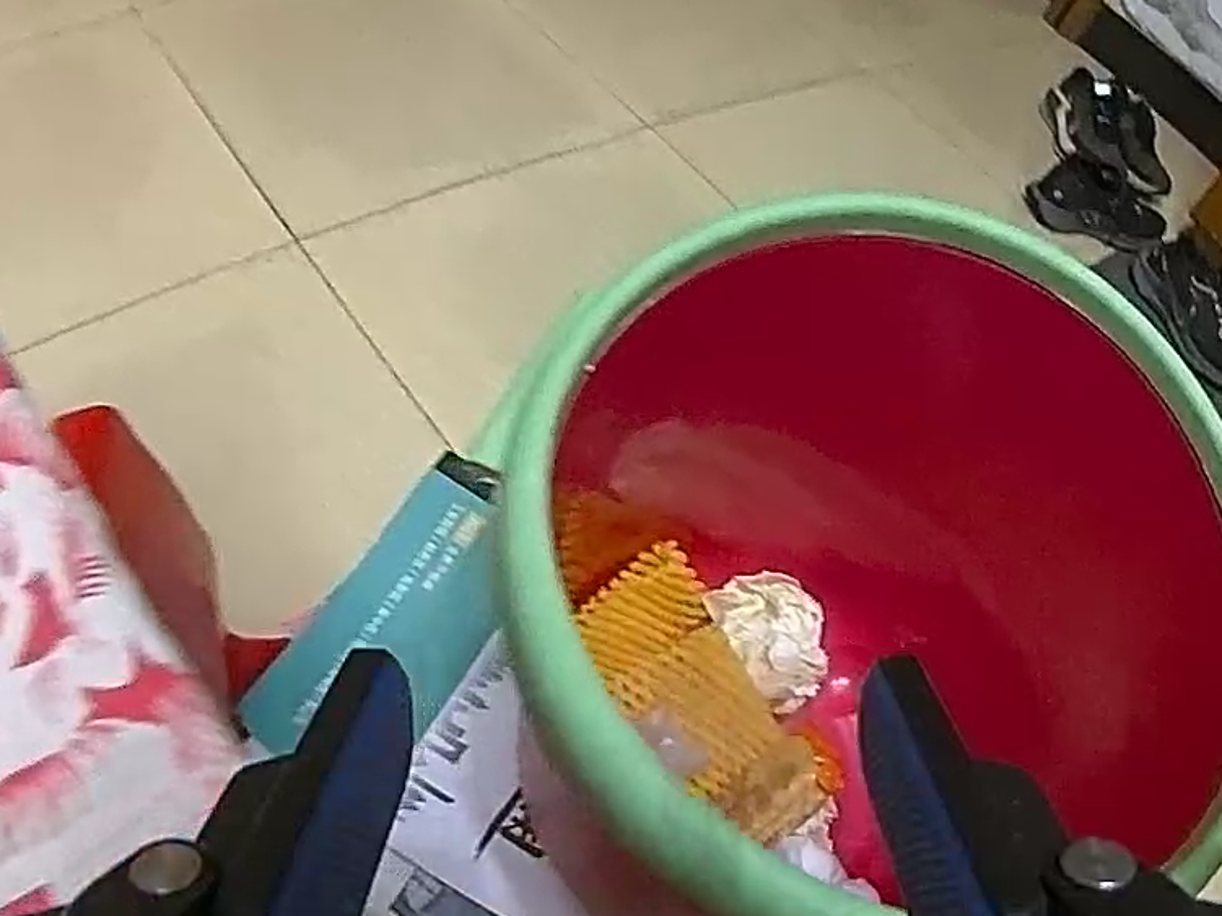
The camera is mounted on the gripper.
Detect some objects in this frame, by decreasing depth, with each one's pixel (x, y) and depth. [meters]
- black shoe: [1089, 114], 1.533 m
- black shoe: [1079, 196], 1.384 m
- teal box: [423, 593], 0.481 m
- crumpled white tissue: [770, 620], 0.465 m

